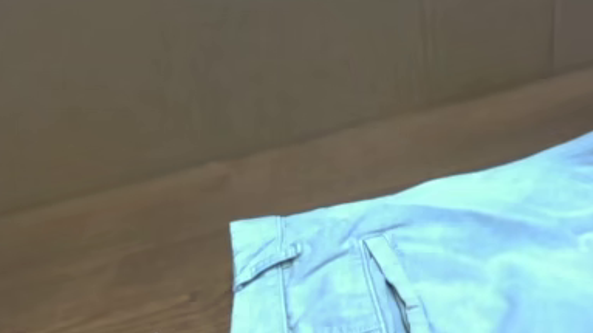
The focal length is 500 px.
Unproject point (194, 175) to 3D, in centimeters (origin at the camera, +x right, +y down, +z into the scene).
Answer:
(-12.6, 1.2, 60.9)

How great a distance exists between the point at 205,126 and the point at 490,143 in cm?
32.1

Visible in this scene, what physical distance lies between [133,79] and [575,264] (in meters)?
0.48

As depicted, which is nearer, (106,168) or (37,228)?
(37,228)

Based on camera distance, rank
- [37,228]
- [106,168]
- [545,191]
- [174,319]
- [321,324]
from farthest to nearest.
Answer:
[106,168] → [37,228] → [545,191] → [174,319] → [321,324]

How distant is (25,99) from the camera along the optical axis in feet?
1.94

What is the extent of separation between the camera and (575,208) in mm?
395

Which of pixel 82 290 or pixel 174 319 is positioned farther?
pixel 82 290

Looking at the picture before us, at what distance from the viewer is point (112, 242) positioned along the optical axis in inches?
19.88

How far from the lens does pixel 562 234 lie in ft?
1.22

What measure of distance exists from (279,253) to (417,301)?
125 mm

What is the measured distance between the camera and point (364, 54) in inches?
23.61

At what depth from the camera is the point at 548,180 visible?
1.406 feet

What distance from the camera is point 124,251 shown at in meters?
0.48

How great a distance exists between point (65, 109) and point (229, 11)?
232 mm

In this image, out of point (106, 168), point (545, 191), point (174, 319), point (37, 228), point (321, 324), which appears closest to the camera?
point (321, 324)

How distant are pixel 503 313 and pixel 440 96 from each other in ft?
1.18

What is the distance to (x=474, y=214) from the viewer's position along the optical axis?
400 millimetres

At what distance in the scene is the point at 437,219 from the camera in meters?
0.41

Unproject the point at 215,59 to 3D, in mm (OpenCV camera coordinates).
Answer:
(-94, -122, 586)

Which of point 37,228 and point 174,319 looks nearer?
point 174,319

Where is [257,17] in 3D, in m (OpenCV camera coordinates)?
(-0.045, -0.164, 0.572)

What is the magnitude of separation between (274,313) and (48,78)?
416 mm
